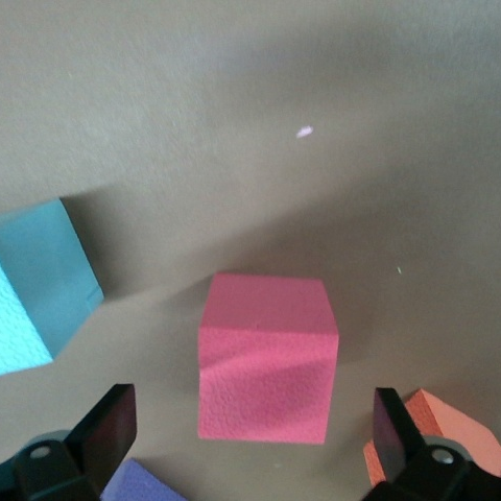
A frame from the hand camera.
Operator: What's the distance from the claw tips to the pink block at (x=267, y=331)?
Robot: 31 mm.
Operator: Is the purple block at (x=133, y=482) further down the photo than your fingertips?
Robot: Yes.
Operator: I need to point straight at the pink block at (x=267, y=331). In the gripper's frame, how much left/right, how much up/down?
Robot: Right: 5 mm and up: 29 mm.
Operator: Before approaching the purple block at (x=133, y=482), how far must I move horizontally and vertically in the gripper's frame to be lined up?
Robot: Left: 85 mm and down: 92 mm.
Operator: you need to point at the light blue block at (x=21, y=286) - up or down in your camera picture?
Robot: Up.
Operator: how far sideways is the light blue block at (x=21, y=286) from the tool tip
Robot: Left: 94 mm.
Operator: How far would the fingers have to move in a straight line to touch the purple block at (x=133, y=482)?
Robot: 152 mm.
